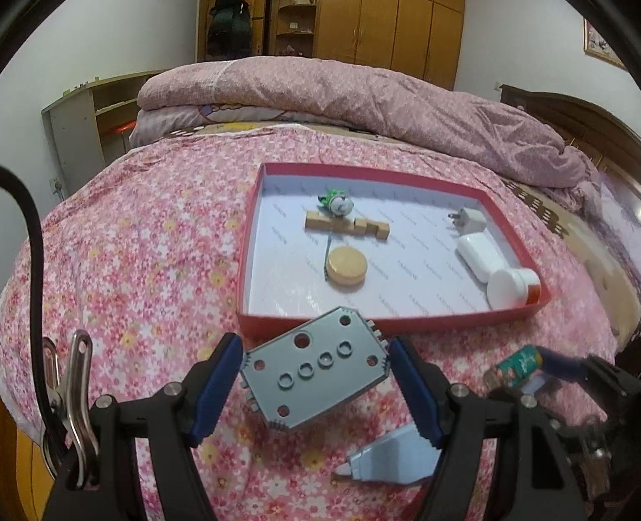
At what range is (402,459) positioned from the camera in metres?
0.106

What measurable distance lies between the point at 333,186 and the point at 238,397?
0.218 metres

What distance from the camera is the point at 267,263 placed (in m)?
0.196

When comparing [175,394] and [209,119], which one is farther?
[209,119]

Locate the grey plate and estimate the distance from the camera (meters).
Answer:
(315, 372), 0.104 meters

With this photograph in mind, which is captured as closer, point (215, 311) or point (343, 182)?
point (215, 311)

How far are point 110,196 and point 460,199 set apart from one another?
46.3cm

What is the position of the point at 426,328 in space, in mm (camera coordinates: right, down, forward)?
(72, 45, 160)

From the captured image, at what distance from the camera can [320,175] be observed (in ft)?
0.845

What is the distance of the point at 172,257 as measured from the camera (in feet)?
0.616

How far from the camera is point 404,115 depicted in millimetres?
602

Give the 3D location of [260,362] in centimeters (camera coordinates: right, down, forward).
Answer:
(-2.7, 4.6, 10.8)

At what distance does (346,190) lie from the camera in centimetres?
26.9

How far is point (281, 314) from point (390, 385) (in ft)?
0.286

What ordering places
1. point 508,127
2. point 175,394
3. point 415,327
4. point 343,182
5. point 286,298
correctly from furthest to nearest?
point 508,127 → point 343,182 → point 286,298 → point 415,327 → point 175,394

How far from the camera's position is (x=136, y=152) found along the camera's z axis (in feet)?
1.150

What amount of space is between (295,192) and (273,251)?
85 millimetres

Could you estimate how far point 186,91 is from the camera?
540mm

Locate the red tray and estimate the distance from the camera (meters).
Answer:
(409,322), 0.148 meters
